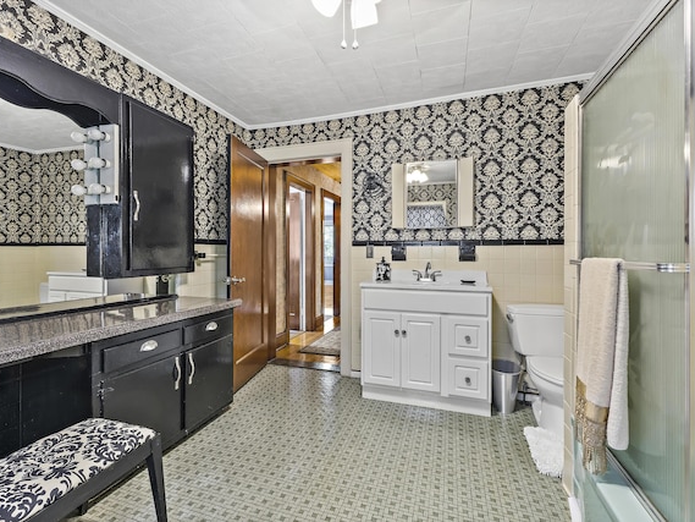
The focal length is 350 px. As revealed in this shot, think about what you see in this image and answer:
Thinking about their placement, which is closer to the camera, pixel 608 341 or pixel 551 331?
pixel 608 341

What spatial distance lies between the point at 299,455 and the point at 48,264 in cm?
157

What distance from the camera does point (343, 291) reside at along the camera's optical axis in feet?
10.9

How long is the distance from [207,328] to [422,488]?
1.50 meters

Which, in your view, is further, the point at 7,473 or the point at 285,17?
the point at 285,17

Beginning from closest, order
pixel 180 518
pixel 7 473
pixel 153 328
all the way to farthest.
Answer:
1. pixel 7 473
2. pixel 180 518
3. pixel 153 328

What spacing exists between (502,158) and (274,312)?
2.65m

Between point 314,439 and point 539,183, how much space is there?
98.8 inches

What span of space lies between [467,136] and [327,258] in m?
3.83

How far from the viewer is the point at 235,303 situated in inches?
95.2

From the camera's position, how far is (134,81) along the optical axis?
7.59ft

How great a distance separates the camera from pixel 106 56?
211 centimetres

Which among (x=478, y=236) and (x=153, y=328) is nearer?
(x=153, y=328)

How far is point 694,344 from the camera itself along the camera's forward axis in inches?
34.1

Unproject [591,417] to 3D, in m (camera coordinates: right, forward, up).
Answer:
(0.77, 1.15, -0.49)

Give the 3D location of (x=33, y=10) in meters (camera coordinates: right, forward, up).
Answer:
(-1.58, 1.72, 1.26)

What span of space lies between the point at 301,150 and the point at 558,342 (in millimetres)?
2695

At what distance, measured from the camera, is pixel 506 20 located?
6.64ft

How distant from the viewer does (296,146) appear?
347 centimetres

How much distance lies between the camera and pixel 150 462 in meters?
1.37

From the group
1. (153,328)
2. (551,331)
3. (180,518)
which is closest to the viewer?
(180,518)

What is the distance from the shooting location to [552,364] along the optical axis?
231 centimetres

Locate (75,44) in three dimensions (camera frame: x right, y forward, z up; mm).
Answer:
(-1527, 1922, 1210)
